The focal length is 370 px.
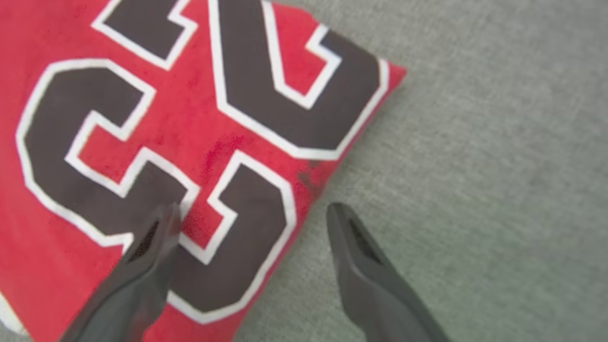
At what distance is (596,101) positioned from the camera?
122 mm

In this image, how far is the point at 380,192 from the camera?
0.124 meters

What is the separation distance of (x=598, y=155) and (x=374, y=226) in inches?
2.67

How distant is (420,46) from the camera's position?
0.421 feet

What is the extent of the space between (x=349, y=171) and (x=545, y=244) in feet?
0.200

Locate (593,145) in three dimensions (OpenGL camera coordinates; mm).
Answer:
(85, 7, -120)

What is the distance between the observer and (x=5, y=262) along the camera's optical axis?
118 mm

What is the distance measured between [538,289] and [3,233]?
0.591 feet

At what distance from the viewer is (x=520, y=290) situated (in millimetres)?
117

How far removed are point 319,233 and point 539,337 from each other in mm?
71

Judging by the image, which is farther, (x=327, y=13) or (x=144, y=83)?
(x=327, y=13)

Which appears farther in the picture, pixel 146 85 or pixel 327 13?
pixel 327 13

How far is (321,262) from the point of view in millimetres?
124

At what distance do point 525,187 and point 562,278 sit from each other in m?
0.028

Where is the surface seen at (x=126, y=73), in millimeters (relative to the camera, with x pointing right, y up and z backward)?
(-54, 30, -108)

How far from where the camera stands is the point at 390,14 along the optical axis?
0.131 m

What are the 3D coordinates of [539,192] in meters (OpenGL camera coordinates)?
(0.070, -0.007, -0.120)

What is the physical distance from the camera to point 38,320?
0.116 meters

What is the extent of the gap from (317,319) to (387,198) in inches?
1.82

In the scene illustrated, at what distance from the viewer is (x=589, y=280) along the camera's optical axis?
11.6 centimetres
